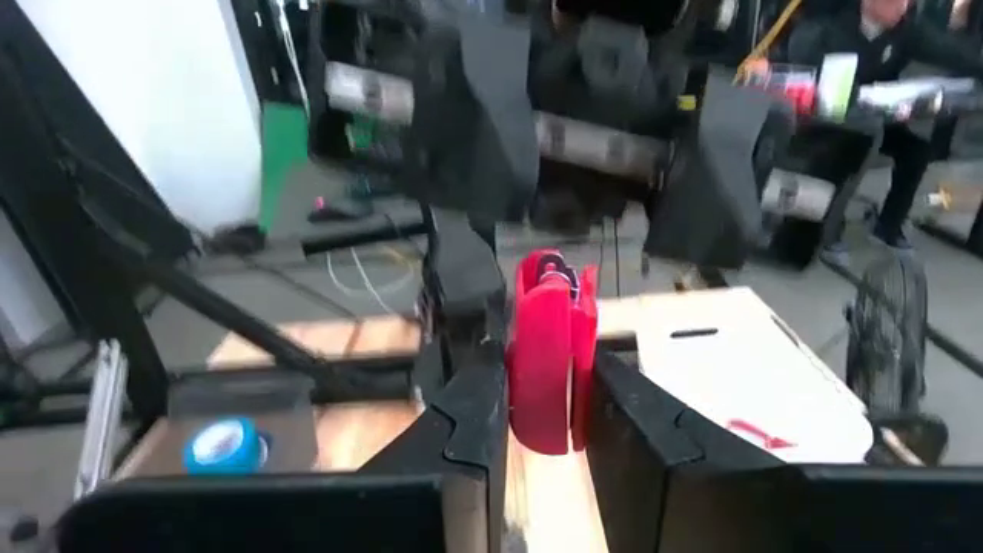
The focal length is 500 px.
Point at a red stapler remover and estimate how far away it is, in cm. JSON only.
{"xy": [555, 321], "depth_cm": 8.9}
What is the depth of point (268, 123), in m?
3.23
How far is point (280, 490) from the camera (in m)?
0.04
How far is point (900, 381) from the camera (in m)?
1.25
